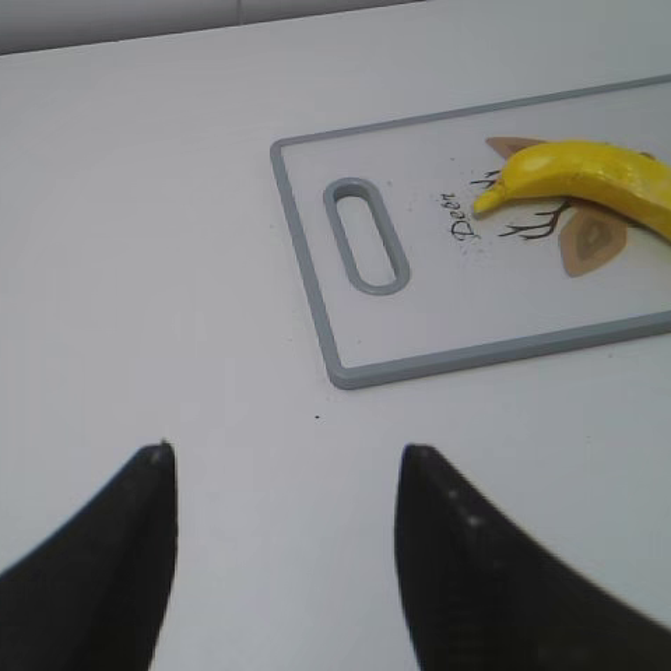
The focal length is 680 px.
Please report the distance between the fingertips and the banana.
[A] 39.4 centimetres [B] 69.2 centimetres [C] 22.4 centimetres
[A]
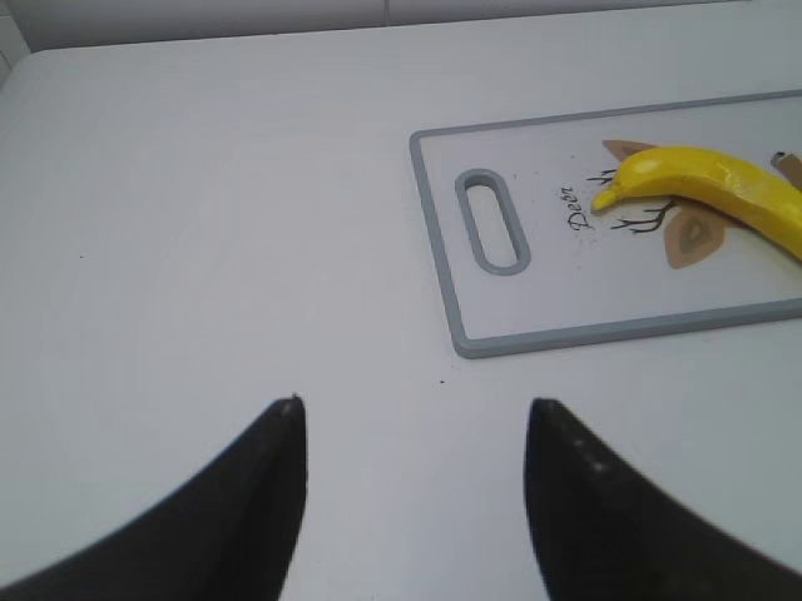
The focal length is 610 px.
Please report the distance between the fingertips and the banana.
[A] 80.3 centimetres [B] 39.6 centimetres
[B]
